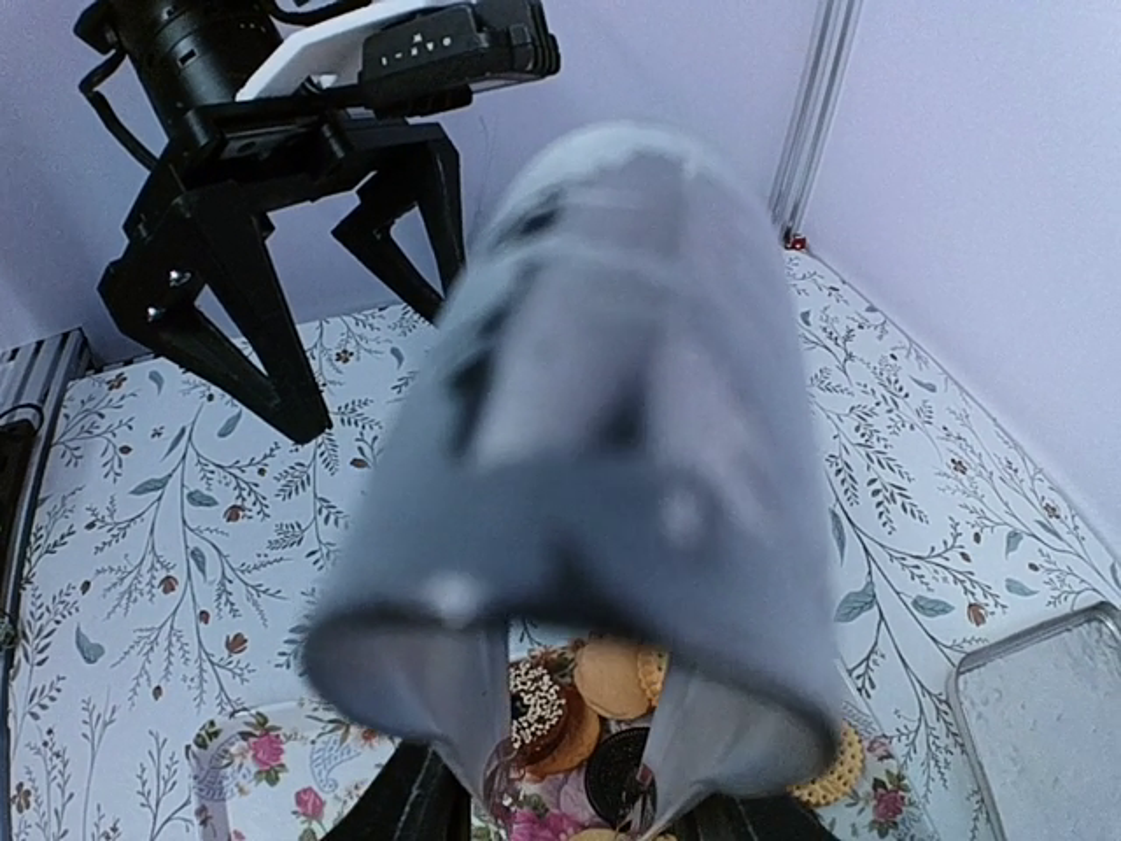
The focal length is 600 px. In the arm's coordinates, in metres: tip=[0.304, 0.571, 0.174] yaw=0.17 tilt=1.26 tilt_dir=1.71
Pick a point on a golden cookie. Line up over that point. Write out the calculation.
Golden cookie: pixel (605, 675)
Spot straight below the gripper: (536, 833)
Error right in the image ≈ 0.027 m
Error up in the image ≈ 0.065 m
Image right, in the arm's axes = (cos(yaw), sin(yaw)) = (cos(0.17), sin(0.17)) = (0.986, 0.169)
Image up, in the arm's axes = (-sin(yaw), cos(yaw)) = (-0.169, 0.986)
Move = error right * image right + error up * image up = 0.027 * (0.986, 0.169) + 0.065 * (-0.169, 0.986) = (0.016, 0.069) m
Target = tip + move = (0.304, 0.571) + (0.016, 0.069) = (0.320, 0.640) m
Distance to move = sqrt(0.016^2 + 0.069^2) = 0.071 m
Lined up to begin with (within 0.02 m)? 0.071 >= 0.02, so no
